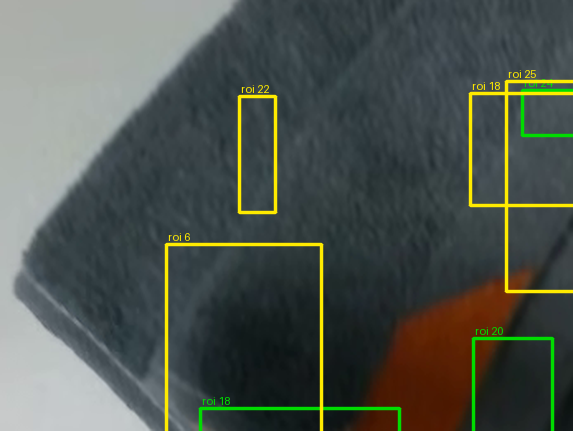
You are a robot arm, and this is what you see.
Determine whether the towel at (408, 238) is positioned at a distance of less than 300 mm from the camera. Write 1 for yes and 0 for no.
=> 1
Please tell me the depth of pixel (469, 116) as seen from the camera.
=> 196 mm
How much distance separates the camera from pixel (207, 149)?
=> 218 mm
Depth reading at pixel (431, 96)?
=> 198 mm
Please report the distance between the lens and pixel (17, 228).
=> 245 mm
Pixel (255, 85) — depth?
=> 217 mm
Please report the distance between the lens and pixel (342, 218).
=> 196 mm
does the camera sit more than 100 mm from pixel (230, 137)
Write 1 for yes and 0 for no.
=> 1
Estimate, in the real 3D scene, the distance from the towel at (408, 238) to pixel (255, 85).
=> 50 mm
